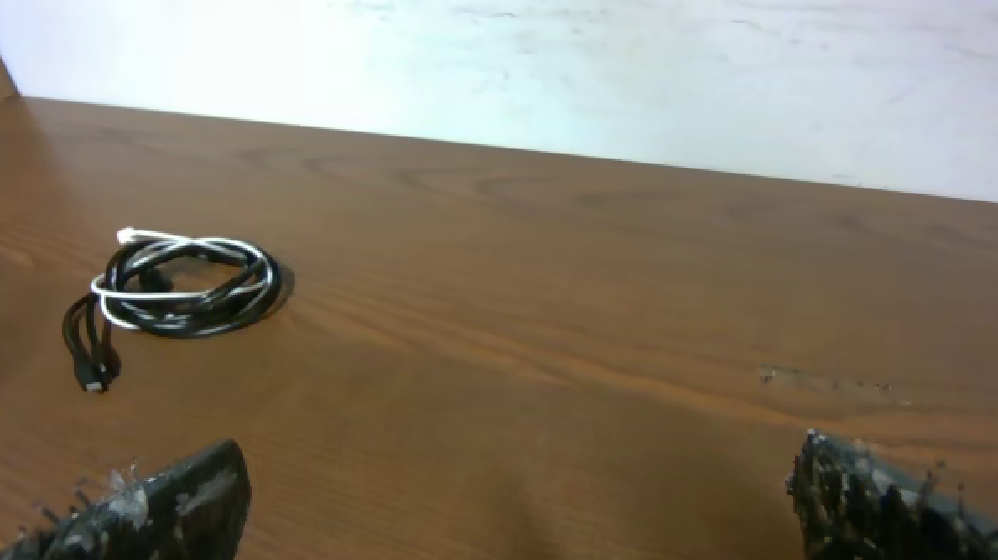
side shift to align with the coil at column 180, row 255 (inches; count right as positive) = -9.7
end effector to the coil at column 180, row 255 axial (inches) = 12.0
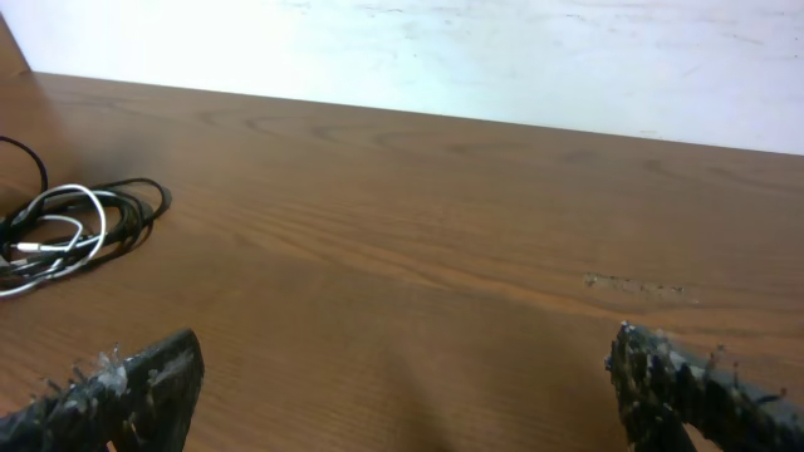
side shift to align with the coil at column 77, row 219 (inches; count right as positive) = -12.6
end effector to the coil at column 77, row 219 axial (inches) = 11.4
